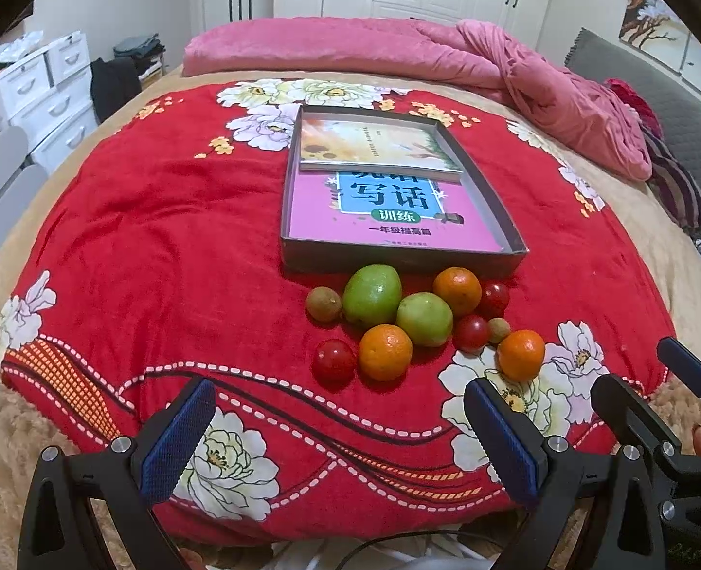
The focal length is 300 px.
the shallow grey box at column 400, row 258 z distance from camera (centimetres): 24.0
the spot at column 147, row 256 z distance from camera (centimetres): 23.4
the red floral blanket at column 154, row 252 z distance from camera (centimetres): 23.7
